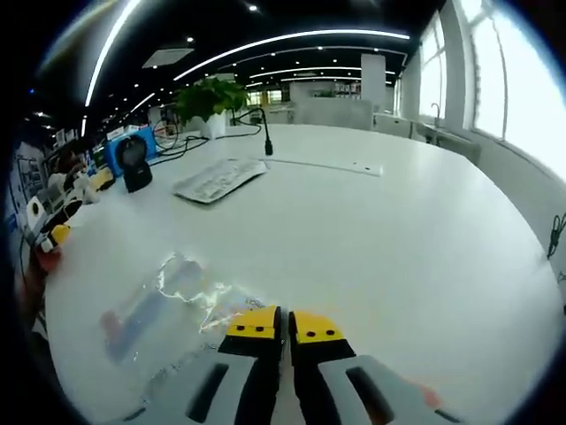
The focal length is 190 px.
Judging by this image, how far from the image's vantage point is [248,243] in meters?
0.188

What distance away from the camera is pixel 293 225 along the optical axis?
21.1 centimetres

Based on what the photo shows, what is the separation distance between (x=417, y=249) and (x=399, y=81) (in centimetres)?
640.0

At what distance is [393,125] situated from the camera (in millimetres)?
2123

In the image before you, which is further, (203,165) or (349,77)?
(349,77)

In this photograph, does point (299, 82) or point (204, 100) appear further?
point (299, 82)

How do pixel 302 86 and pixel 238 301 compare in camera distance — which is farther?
pixel 302 86

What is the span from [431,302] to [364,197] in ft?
0.567

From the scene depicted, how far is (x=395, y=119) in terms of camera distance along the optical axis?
206.8cm

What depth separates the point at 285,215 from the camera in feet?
0.743

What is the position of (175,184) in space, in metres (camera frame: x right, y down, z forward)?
(-0.244, -0.071, 0.327)

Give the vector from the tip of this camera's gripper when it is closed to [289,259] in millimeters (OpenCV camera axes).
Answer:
(-15, -18, 42)

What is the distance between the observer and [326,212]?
8.96 inches

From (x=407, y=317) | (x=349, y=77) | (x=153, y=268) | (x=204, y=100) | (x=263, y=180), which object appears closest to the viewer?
(x=407, y=317)

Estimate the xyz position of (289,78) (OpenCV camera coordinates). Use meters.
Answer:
(-0.130, -4.297, 4.556)

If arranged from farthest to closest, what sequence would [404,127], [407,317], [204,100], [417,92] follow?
[417,92], [404,127], [204,100], [407,317]

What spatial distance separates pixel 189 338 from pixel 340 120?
1040 mm

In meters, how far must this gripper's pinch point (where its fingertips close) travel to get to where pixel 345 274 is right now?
0.042

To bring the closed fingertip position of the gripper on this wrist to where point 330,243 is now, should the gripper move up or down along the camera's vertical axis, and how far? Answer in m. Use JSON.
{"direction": "up", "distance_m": 0.031}

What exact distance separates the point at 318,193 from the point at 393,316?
0.194 meters

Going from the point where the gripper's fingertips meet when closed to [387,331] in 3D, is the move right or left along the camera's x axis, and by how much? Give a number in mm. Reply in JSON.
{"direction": "right", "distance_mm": 57}

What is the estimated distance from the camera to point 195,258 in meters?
0.171

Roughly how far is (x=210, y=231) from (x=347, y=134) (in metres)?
0.650

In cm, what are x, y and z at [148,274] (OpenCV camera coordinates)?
(-15.4, 5.9, 14.8)

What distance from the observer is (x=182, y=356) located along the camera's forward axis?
0.291 ft

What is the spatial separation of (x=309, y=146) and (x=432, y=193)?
0.338 meters

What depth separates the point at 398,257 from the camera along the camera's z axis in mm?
163
